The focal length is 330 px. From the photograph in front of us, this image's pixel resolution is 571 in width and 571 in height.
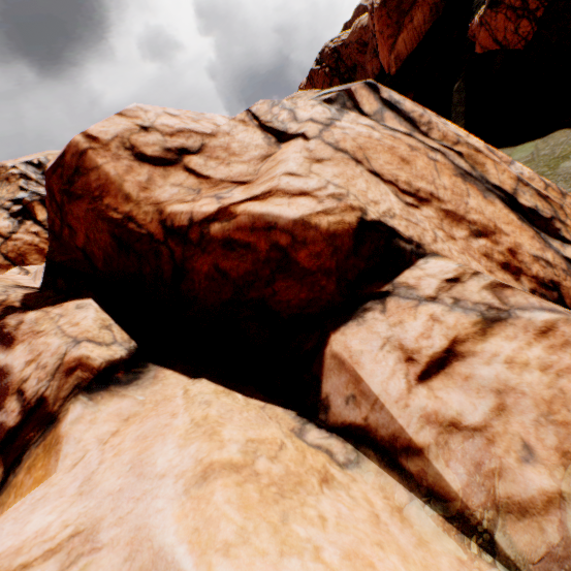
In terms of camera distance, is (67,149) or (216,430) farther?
(67,149)

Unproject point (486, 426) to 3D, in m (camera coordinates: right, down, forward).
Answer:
(2.11, 1.48, 3.44)

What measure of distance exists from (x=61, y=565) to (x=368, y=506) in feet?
8.41

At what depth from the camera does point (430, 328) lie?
4459mm

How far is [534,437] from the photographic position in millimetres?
3242

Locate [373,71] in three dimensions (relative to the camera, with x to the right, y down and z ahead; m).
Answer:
(11.67, -28.38, 44.29)

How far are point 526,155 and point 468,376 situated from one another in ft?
50.0

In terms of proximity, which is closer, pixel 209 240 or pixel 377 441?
pixel 377 441

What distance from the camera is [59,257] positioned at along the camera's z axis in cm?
666

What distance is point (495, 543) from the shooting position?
2892 mm

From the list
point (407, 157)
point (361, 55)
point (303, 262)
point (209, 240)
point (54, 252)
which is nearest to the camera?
point (303, 262)

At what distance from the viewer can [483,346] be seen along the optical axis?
4.05 meters

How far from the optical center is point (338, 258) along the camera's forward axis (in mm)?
5238

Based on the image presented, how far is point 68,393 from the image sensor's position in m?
4.16

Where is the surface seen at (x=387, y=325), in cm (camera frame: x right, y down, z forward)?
(146, 57, 471)

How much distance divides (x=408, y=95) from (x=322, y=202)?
30870 mm

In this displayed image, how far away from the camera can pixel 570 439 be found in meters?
3.14

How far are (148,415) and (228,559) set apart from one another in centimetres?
255

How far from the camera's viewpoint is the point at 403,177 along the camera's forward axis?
23.6 ft

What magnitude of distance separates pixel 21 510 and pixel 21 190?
48568 millimetres

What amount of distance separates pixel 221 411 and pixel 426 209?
5.66m

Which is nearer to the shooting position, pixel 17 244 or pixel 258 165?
pixel 258 165

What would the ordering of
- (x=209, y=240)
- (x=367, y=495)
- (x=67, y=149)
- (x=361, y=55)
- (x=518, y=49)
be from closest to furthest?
(x=367, y=495) → (x=209, y=240) → (x=67, y=149) → (x=518, y=49) → (x=361, y=55)
